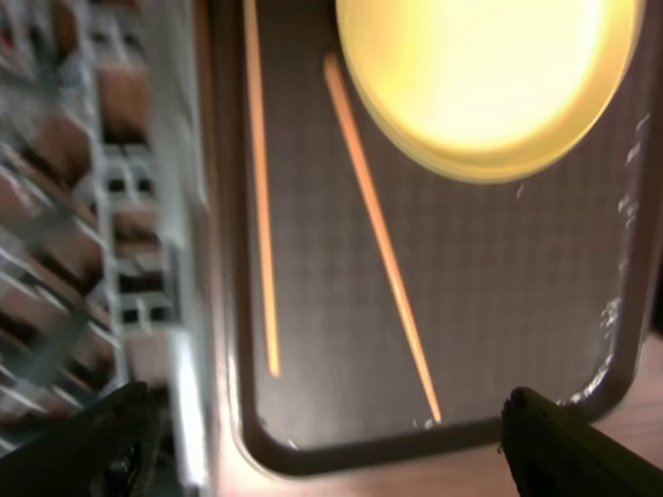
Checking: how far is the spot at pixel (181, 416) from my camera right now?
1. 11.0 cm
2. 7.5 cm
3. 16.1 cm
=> 3. 16.1 cm
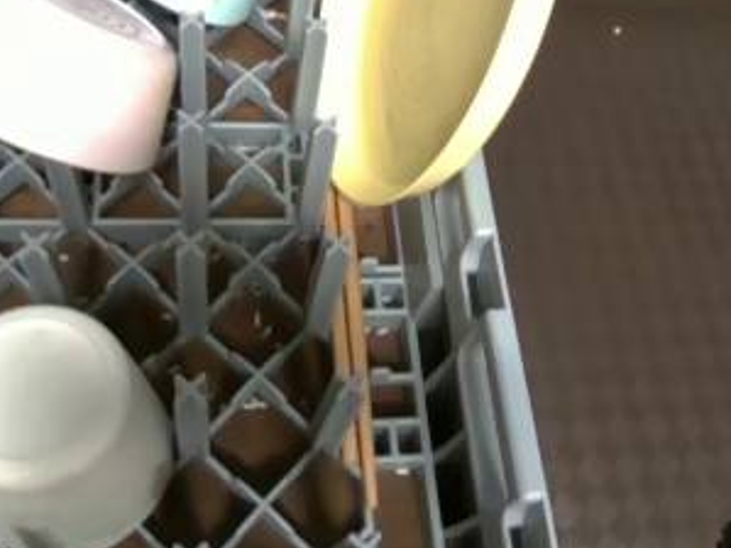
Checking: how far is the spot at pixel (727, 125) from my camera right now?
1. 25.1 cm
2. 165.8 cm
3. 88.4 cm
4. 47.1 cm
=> 4. 47.1 cm
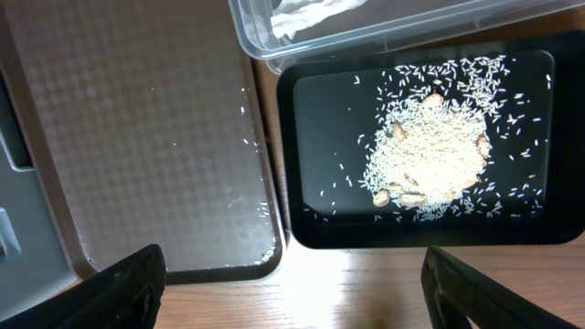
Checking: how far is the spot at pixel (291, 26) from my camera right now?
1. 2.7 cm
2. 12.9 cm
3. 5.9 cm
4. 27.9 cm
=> 4. 27.9 cm
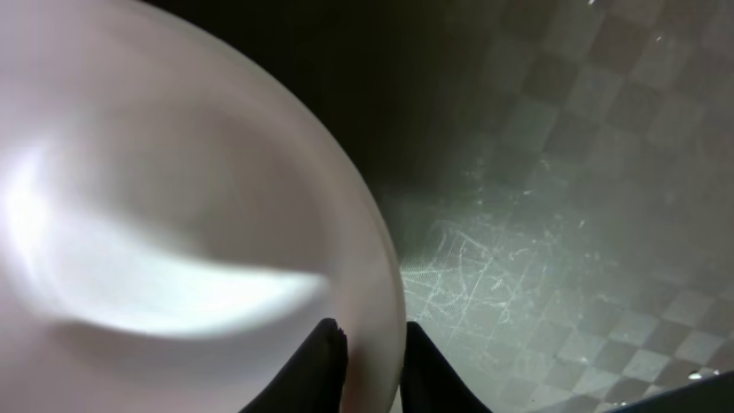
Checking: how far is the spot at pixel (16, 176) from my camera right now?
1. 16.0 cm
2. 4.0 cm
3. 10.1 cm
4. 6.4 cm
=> 3. 10.1 cm
